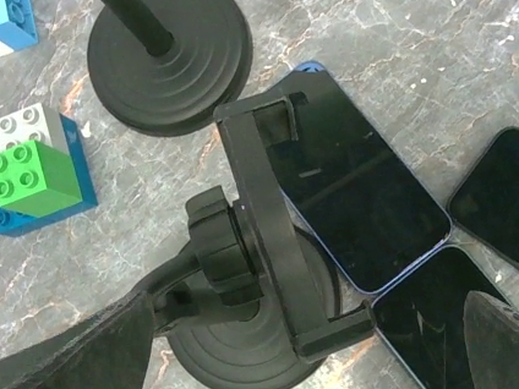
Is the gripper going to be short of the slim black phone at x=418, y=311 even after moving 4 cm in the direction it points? yes
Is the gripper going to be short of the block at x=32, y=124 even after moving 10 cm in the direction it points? yes
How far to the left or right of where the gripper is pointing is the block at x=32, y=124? left: 6.8 in
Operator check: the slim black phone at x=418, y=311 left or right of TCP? right
